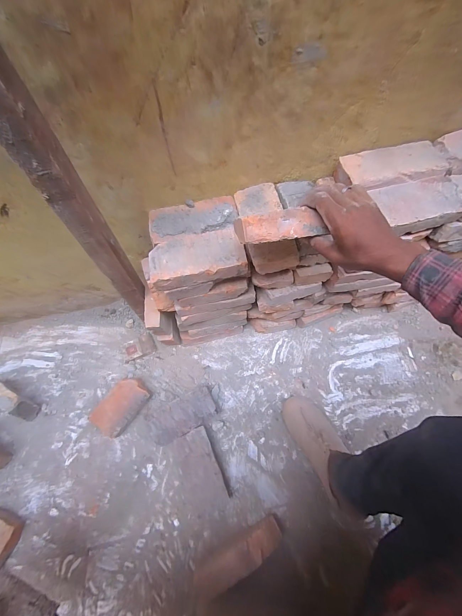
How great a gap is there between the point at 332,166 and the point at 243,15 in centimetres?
30.0

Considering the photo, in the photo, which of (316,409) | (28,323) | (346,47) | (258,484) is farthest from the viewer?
(28,323)

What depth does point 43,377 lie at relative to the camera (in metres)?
0.79

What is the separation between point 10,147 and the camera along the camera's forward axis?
308 millimetres

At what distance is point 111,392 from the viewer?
27.15 inches

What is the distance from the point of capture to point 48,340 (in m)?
0.85

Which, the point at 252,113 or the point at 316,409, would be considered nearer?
the point at 252,113

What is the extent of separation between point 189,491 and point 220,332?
15.57 inches

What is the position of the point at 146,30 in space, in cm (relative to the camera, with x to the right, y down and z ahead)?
(-10.8, -35.6, 33.6)

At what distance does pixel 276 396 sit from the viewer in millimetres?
734

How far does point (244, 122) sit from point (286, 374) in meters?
0.61

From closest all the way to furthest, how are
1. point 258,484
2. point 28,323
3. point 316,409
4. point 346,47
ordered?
point 346,47, point 258,484, point 316,409, point 28,323

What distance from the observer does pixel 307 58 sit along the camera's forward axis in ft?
1.29

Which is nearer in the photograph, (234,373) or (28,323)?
(234,373)

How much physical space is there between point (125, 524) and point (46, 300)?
0.66 meters

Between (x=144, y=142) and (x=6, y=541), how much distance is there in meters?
0.89

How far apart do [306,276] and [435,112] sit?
1.269 feet

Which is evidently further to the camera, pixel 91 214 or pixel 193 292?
pixel 193 292

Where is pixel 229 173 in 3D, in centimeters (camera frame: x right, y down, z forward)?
(-0.4, -27.1, 52.6)

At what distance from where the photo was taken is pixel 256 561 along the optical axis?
1.637ft

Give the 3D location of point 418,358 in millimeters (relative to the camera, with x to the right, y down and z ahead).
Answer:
(537, 144, 752)

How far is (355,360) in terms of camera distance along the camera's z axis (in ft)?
2.53

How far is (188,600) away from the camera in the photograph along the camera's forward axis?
55.3 centimetres
